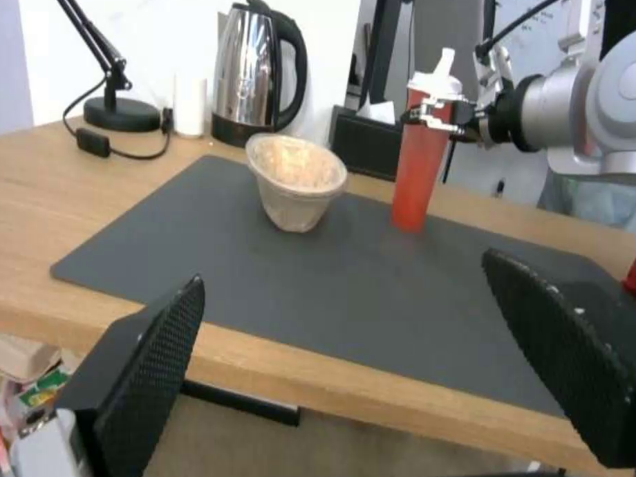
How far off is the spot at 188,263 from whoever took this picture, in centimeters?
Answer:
About 35.4 cm from the camera.
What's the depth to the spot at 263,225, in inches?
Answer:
About 18.4 in.
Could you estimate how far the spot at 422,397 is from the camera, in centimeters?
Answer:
Close to 27.4 cm.
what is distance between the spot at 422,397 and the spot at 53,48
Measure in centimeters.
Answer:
About 106.7 cm, straight-line.
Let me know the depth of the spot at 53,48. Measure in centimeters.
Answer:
85.6 cm, roughly.
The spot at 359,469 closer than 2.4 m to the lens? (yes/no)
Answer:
Yes.
